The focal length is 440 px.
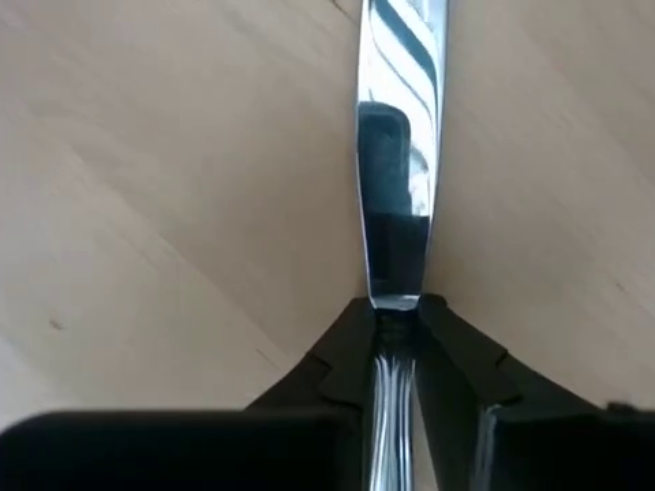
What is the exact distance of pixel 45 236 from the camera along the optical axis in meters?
0.112

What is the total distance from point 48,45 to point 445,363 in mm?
110

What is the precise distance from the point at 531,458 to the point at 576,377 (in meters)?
0.078

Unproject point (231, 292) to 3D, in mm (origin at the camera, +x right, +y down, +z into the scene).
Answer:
(-24, 12, 111)

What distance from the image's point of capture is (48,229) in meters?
0.112

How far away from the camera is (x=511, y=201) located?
4.05 inches

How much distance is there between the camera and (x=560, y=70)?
96 mm

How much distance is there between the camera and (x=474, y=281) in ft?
0.352

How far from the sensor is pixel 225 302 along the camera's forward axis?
11.2 centimetres

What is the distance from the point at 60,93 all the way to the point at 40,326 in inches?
2.30

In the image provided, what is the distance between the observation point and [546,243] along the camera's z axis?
4.10 inches

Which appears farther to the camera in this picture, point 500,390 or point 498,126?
point 498,126

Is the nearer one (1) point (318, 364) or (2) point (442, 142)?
(1) point (318, 364)

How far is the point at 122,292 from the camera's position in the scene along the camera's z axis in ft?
0.373

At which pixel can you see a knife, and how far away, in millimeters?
[395,164], 97 millimeters

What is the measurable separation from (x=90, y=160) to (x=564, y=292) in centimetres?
11.9

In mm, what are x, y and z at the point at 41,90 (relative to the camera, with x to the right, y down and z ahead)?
(-66, -36, 105)

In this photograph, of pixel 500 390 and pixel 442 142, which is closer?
pixel 500 390
